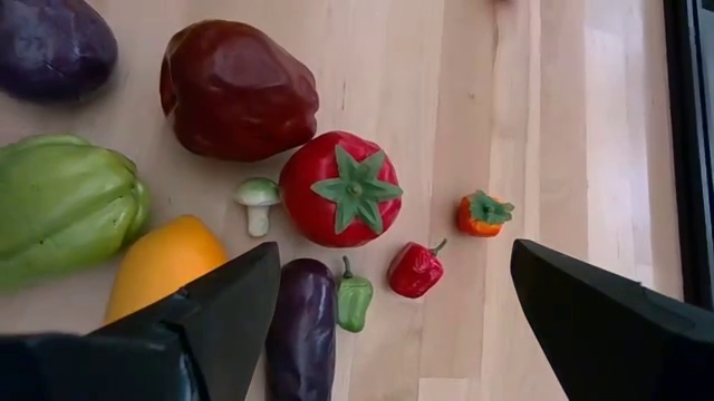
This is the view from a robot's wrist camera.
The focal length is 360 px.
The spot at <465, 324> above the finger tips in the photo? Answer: No
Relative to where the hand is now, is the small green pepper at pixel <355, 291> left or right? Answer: Left
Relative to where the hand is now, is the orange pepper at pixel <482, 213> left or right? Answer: Right
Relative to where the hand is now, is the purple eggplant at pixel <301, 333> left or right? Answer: Left
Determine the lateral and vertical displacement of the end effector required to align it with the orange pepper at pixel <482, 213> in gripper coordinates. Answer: 7.8 cm right and 3.9 cm down
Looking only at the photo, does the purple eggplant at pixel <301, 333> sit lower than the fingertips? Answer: Yes
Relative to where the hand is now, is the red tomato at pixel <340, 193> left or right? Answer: Left
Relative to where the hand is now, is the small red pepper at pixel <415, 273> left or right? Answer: Right
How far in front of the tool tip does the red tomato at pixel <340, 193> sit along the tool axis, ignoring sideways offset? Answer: 8.1 cm
